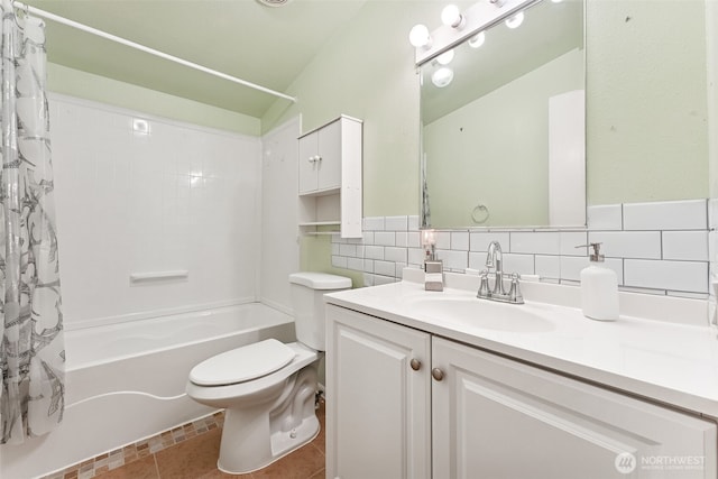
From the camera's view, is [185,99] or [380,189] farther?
[185,99]

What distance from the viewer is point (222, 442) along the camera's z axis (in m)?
1.32

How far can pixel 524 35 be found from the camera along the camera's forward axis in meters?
1.02

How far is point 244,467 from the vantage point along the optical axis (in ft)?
4.18

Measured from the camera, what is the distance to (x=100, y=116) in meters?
2.00

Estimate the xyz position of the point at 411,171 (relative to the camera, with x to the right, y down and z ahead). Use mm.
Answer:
(245, -322, 1361)

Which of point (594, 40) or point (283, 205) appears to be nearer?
point (594, 40)

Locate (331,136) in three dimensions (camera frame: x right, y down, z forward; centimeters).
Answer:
(-15, -57, 159)

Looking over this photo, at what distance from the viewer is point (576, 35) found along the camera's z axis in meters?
0.88

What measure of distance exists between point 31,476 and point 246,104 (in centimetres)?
253

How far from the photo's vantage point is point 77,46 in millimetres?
1737

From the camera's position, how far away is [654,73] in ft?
2.44

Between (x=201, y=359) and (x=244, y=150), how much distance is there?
5.82 ft

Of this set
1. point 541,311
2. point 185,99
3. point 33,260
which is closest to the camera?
point 541,311

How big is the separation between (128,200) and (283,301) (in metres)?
1.34

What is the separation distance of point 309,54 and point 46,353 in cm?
211

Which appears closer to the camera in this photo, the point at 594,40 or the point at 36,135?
the point at 594,40

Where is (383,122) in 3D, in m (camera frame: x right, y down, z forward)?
(0.12, -0.60, 1.49)

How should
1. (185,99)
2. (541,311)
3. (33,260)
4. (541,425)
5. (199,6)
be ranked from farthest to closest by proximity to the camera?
(185,99) > (199,6) > (33,260) > (541,311) > (541,425)

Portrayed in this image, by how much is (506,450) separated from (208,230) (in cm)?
248

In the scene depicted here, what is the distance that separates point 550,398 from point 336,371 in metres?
0.68

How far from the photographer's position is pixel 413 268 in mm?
1324

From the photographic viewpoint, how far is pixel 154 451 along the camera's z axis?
140 centimetres
